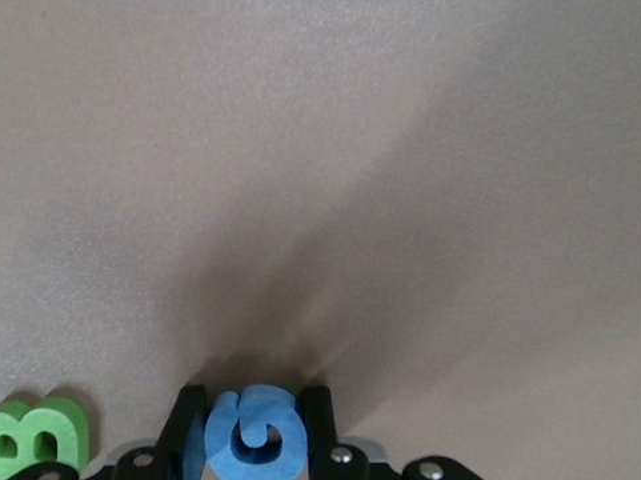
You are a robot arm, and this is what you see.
depth of the spot at (351, 230): 5.8 inches
the spot at (160, 402) z-depth: 6.1 inches
depth reading for the spot at (209, 254): 5.8 inches
distance between the spot at (351, 230) and the spot at (499, 184): 1.7 inches
the spot at (169, 336) / the spot at (175, 304) distance: 0.4 inches
